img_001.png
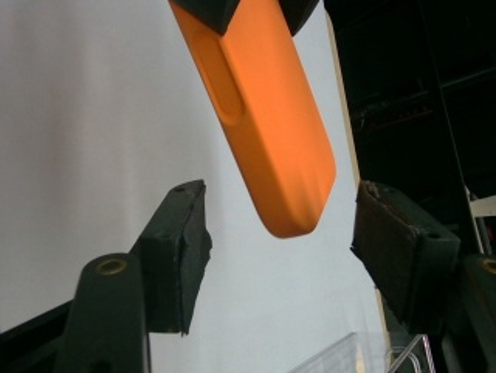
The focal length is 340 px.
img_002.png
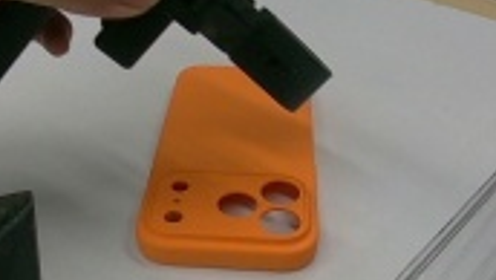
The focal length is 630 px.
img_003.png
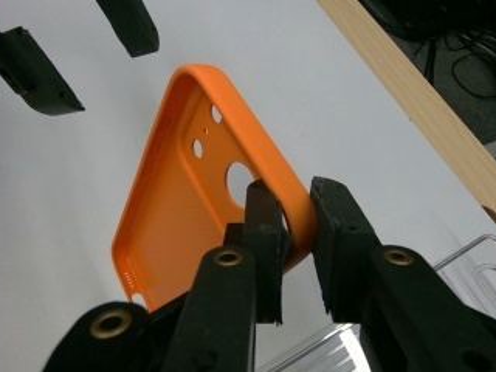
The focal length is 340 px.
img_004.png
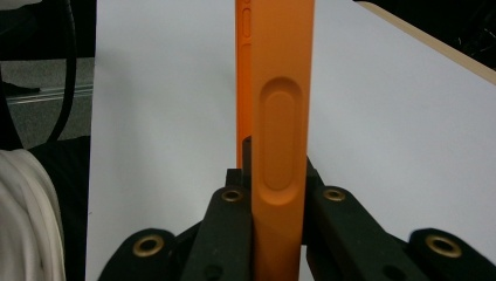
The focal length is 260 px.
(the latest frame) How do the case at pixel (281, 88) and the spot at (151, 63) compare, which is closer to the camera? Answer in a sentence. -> It's the case at pixel (281, 88).
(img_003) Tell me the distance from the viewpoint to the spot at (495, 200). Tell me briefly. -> Maybe 38.5 cm.
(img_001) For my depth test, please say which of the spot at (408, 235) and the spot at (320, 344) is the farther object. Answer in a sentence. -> My answer is the spot at (320, 344).
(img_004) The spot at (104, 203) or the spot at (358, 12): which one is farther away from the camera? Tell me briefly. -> Farther: the spot at (358, 12)
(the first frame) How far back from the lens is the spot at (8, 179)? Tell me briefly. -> About 14.0 cm.
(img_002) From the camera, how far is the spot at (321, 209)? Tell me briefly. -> 28.2 cm or so.
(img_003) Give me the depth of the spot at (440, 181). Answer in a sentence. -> It's 35.9 cm away.
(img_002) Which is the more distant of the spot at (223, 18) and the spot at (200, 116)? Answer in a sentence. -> It would be the spot at (200, 116).
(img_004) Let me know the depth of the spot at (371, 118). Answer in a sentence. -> I'd say 27.3 cm.
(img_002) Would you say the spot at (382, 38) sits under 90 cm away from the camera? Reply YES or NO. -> YES.
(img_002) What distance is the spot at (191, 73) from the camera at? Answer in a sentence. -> It's about 35.9 cm away.
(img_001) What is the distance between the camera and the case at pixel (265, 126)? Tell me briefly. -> Approximately 9.4 cm.
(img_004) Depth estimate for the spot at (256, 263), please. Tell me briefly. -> Roughly 6.7 cm from the viewpoint.
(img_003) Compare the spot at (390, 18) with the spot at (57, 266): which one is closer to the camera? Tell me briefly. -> The spot at (57, 266), it seems.
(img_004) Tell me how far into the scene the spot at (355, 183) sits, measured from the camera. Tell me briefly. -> About 21.4 cm.
